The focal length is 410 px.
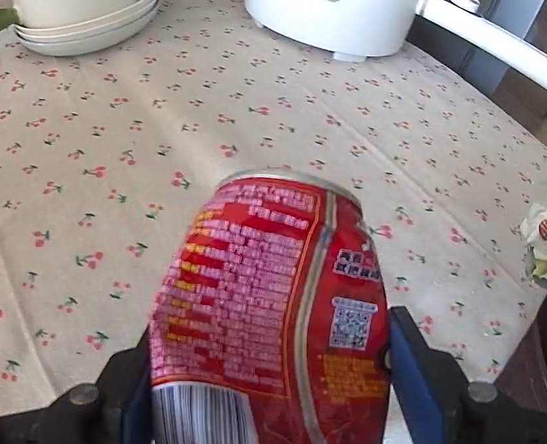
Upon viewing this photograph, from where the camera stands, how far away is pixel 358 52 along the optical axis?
1.400 feet

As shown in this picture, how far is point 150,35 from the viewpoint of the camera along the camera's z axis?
0.395 meters

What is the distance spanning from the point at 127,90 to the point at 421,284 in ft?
0.976

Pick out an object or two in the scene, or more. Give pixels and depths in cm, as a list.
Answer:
- dented red aluminium drink can (272, 353): 8.8 cm
- cherry-print cloth (88, 169): 27.9 cm

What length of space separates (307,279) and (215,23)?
0.430 m

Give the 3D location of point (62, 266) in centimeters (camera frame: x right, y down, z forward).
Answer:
(-13.2, 2.8, 22.9)

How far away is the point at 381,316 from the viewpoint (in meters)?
0.104

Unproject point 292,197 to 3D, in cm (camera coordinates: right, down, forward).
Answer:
(0.5, -0.7, 10.8)

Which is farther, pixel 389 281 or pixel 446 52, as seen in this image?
pixel 446 52

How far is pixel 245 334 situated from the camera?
0.292ft

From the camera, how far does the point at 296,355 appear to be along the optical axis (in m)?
0.089

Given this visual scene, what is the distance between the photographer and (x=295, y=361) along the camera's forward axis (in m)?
0.089

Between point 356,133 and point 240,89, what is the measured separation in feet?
0.375

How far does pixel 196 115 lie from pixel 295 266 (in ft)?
0.831

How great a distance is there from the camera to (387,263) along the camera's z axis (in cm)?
26.2

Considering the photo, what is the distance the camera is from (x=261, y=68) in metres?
0.391

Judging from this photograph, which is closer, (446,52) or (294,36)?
(294,36)

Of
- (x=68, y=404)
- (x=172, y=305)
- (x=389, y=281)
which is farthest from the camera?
(x=389, y=281)
